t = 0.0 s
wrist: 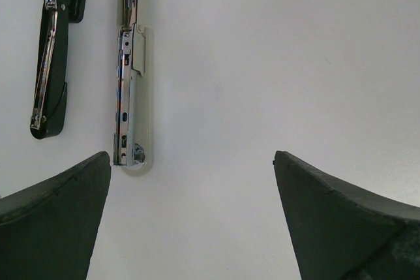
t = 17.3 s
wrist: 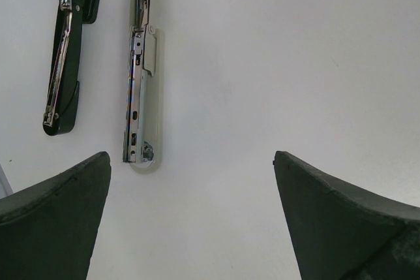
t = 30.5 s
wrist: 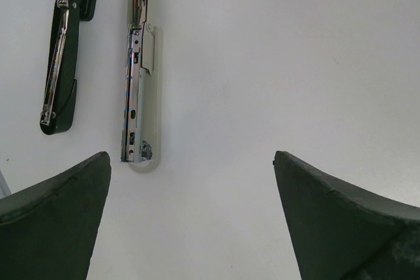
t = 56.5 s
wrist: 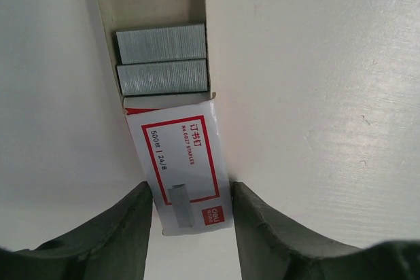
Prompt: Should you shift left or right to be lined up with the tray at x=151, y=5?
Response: Left.

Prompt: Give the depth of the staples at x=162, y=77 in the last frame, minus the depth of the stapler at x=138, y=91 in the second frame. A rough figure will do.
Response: -16 cm.

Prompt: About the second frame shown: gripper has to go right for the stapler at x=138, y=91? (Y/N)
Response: N.

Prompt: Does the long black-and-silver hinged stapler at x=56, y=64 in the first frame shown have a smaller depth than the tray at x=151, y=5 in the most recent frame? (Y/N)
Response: N.

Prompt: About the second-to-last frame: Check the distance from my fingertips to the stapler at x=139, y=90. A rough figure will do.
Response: 14 cm.

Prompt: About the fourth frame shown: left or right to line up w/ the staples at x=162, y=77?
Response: Left.

